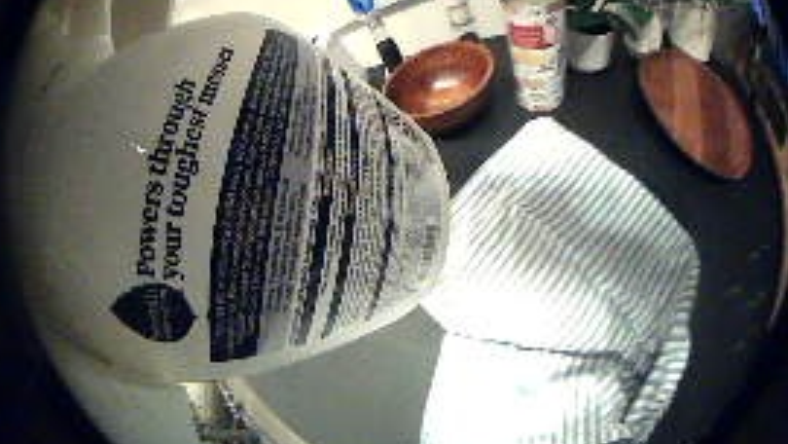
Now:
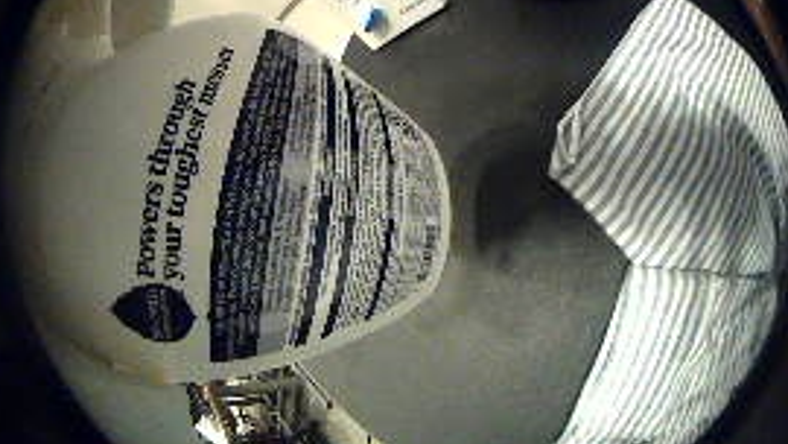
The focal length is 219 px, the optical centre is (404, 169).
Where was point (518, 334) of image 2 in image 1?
[387, 368]
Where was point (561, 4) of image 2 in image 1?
[442, 141]
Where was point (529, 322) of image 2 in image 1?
[393, 361]
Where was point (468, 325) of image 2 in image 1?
[360, 362]
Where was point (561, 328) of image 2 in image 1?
[411, 366]
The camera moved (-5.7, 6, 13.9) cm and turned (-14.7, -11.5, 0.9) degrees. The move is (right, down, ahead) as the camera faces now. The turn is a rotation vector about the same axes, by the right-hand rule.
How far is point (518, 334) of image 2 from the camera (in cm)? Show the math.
Same point in image 1: (387, 368)
Lens distortion: too large to triangulate
Depth ≈ 13.2 cm
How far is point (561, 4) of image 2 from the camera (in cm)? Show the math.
Same point in image 1: (442, 141)
Lens distortion: too large to triangulate
Depth ≈ 18.4 cm
